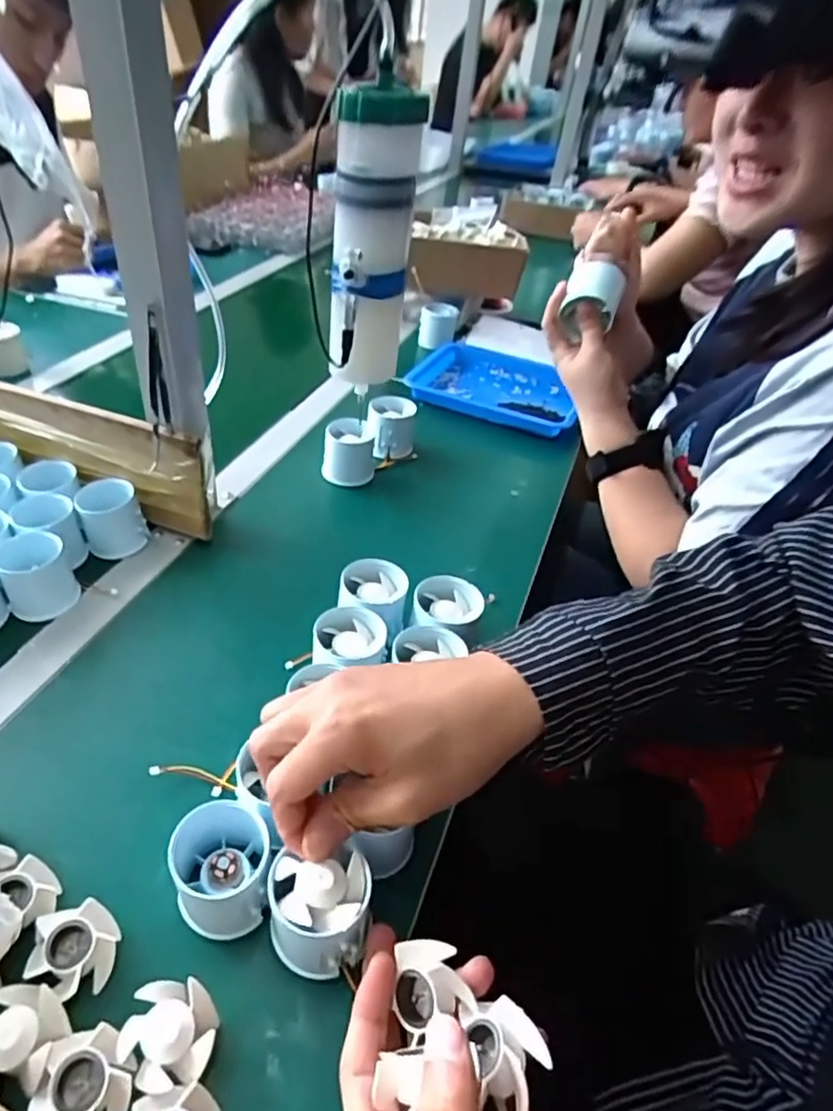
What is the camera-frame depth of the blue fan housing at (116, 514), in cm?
56.0
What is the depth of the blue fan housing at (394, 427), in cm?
69.1
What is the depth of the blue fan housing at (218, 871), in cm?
33.9
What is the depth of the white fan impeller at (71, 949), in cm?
32.1
